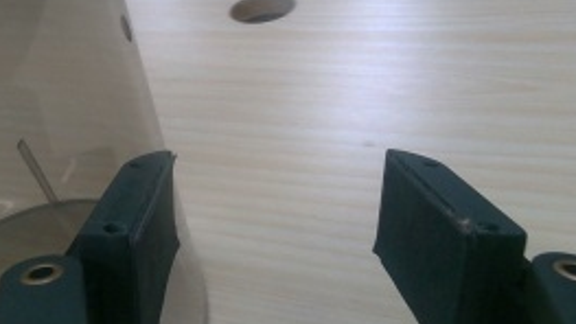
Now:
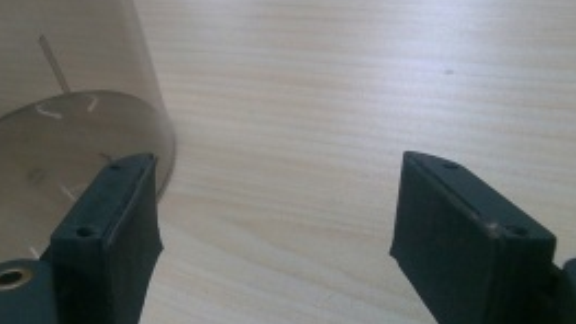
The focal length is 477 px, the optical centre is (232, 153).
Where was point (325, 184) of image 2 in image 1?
[240, 291]
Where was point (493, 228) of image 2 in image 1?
on the gripper
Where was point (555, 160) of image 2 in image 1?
hidden
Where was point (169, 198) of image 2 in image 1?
hidden
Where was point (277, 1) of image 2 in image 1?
[194, 61]
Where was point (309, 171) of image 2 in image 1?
[224, 274]
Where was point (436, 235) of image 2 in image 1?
on the gripper
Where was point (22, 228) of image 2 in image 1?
out of view
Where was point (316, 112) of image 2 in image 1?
[232, 198]
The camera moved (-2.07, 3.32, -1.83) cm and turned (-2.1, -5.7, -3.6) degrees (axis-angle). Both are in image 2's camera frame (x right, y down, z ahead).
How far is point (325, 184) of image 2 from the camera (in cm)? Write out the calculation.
In image 1: (240, 291)
Lens distortion: small
Without the rotation = (240, 291) rotated by (2.1, 5.7, 3.6) degrees = (279, 275)
Disparity in y = 275 − 184 = 91 px
Pixels from centre = 275 − 153 = 122 px
Depth = (focal length × move down − pixels from centre × move ahead) ÷ disparity = (477 × 3.32 − 122 × (-1.83)) ÷ 91 = (1583.64 − (-223.26)) ÷ 91 = 1806.9 ÷ 91 = 19.9 cm
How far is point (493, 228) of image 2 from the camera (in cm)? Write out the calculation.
In image 1: it moves with the camera, so can't triangulate
Depth by eye ≈ 7.1 cm
